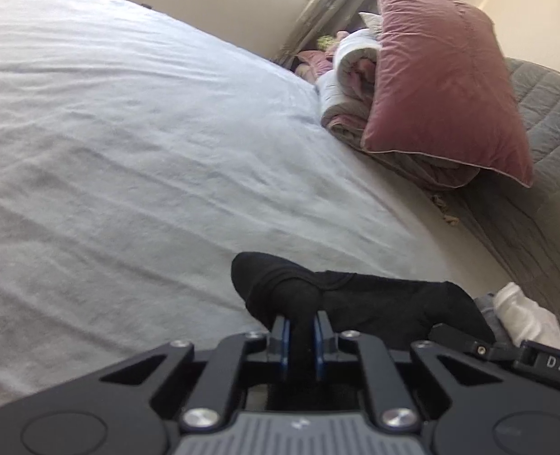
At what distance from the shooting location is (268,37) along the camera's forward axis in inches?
81.95

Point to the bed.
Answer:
[100,124]

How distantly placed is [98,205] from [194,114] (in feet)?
0.89

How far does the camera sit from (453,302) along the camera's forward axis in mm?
199

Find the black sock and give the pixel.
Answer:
[349,301]

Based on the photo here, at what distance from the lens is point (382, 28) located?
76.9cm

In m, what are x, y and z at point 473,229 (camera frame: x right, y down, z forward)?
(0.522, 0.002, 0.807)

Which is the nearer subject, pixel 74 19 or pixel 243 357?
pixel 243 357

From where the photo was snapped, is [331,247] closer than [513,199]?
Yes

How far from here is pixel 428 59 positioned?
2.082ft

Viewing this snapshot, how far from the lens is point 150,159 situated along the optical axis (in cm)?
32.5

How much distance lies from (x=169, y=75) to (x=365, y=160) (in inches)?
19.27

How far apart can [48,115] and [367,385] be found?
0.37 m

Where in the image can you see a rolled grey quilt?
(349, 120)

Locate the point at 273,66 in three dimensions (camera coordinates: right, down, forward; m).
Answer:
(-0.031, -0.627, 1.216)

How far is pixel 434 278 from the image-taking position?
45.5cm

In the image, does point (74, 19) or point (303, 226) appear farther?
point (74, 19)

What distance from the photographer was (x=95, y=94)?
364 mm

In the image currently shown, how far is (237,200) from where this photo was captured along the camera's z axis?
35.0 centimetres

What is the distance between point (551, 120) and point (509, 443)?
1140mm

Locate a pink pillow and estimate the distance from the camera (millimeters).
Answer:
[444,79], 617 millimeters
